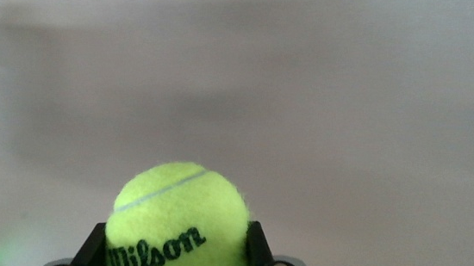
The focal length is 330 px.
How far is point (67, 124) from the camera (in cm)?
49.5
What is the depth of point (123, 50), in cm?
41.8
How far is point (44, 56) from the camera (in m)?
0.467
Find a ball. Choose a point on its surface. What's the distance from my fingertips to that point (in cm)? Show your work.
Where the fingertips would meet: pixel (178, 235), depth: about 16.4 cm
Ball: pixel (177, 222), depth: about 12.8 cm
Ahead = object depth - fingertip depth = 12.8 - 16.4 = -3.6 cm
Right of the fingertips: about 0.2 cm
Down from the fingertips: about -1.8 cm
Total distance = sqrt(ahead^2 + right^2 + down^2) = sqrt((-3.6)^2 + 0.2^2 + (-1.8)^2) = 4.0 cm
